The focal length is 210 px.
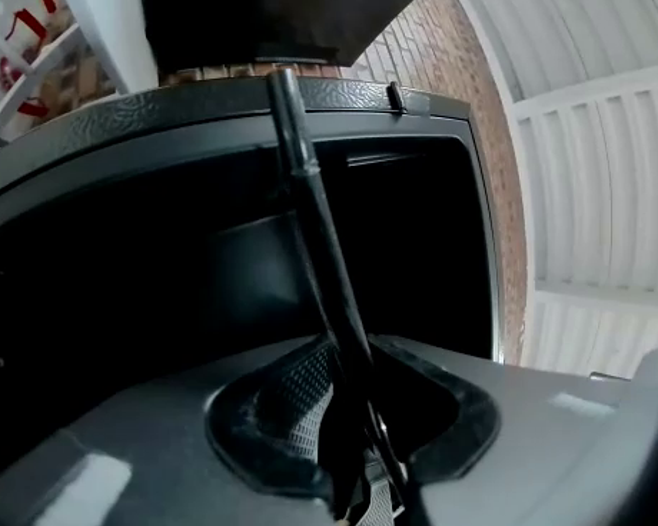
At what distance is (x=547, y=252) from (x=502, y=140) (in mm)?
1154

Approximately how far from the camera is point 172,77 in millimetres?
303

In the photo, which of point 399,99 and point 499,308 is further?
point 499,308

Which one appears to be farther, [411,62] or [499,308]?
[411,62]

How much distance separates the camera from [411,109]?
0.11 m

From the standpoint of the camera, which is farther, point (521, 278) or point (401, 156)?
point (521, 278)

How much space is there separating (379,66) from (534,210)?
1.77 metres

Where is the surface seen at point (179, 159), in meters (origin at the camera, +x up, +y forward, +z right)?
(0.037, 0.067, -0.057)

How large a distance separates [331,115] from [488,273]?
0.634ft

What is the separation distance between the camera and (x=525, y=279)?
3.971 ft

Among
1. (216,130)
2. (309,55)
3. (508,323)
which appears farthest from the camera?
(508,323)

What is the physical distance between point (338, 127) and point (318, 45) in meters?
0.49

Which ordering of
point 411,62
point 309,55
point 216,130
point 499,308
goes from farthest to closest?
point 411,62 > point 309,55 > point 499,308 > point 216,130

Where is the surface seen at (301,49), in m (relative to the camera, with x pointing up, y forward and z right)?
(0.475, 0.347, -0.074)

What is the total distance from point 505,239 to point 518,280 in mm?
408

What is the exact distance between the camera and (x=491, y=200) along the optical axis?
0.545 feet

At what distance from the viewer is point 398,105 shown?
10.5 centimetres

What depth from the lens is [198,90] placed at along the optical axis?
0.207ft

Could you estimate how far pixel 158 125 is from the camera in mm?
60

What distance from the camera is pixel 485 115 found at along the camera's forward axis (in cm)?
79.5

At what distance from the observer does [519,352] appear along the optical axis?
1388 millimetres

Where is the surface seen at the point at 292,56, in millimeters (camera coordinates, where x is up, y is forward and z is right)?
(476, 369, -97)

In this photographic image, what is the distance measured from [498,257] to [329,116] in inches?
8.02
